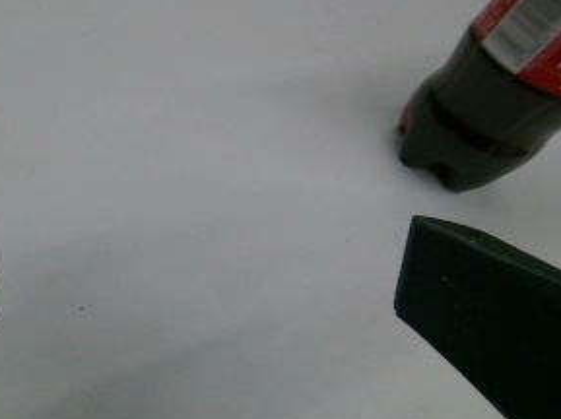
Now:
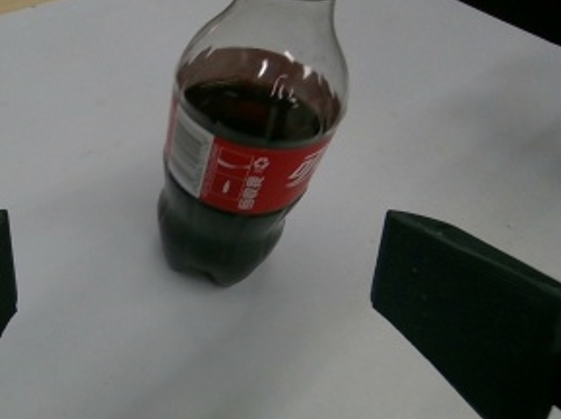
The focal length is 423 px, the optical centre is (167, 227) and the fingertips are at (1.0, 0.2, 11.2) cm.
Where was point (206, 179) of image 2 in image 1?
[546, 50]
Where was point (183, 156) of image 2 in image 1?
[524, 23]
